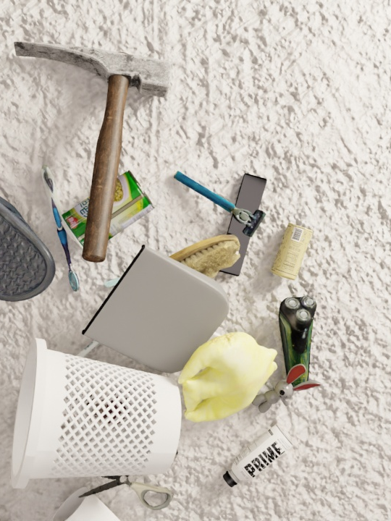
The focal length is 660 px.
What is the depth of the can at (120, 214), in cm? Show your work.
Opposite edges: (69, 233), (139, 186)
True size across the view ≈ 12.0 cm
Size in the image = sqrt((139 - 69)^2 + (233 - 186)^2) = 84 px
Depth = focal length * true size / size in the image = 660 * 12.0 / 84 = 94.3 cm
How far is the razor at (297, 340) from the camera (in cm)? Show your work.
Opposite edges: (304, 295), (293, 385)
True size across the view ≈ 13.5 cm
Size in the image = sqrt((304 - 293)^2 + (385 - 295)^2) = 91 px
Depth = focal length * true size / size in the image = 660 * 13.5 / 91 = 97.9 cm
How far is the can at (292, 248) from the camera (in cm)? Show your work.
Opposite edges: (301, 226), (282, 277)
True size across the view ≈ 8.1 cm
Size in the image = sqrt((301 - 282)^2 + (277 - 226)^2) = 54 px
Depth = focal length * true size / size in the image = 660 * 8.1 / 54 = 99.0 cm
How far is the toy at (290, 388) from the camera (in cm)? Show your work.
Opposite edges: (259, 412), (320, 383)
True size across the view ≈ 10.0 cm
Size in the image = sqrt((320 - 259)^2 + (412 - 383)^2) = 68 px
Depth = focal length * true size / size in the image = 660 * 10.0 / 68 = 97.1 cm
